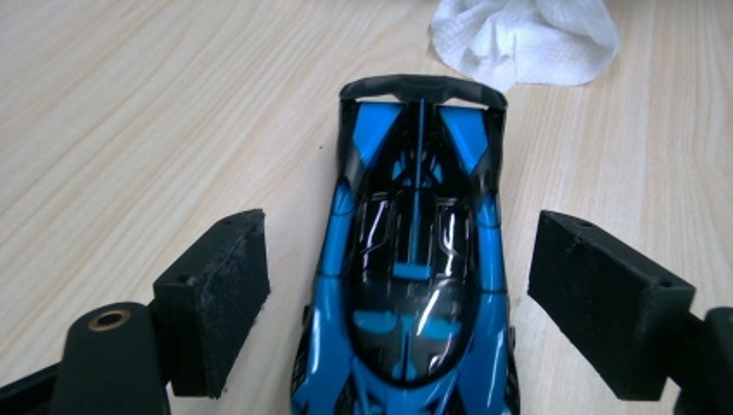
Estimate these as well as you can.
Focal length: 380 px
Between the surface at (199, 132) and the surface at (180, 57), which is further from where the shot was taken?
The surface at (180, 57).
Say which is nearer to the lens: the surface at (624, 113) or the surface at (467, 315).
The surface at (467, 315).
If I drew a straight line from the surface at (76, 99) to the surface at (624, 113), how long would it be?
29.3 centimetres.
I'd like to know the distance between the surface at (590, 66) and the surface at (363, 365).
20.0 centimetres.
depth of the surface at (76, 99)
20.7 centimetres.
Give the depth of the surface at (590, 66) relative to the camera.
20.5 centimetres.
